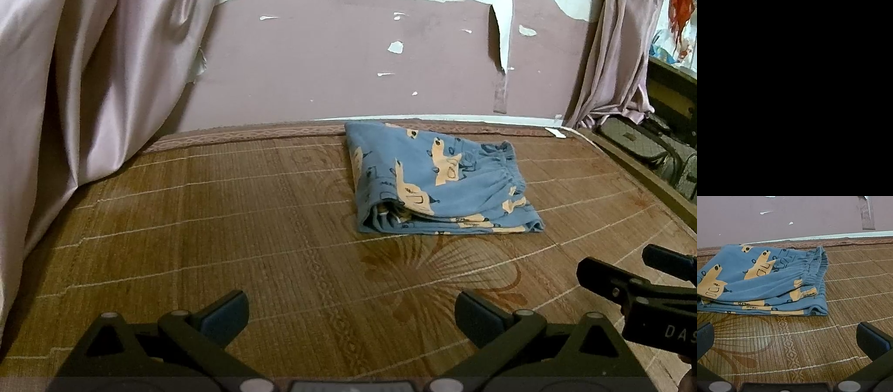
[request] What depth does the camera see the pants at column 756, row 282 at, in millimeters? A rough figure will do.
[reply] 310 millimetres
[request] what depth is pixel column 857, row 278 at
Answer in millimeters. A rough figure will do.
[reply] 382 millimetres
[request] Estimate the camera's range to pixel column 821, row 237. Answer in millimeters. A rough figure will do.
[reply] 578 millimetres
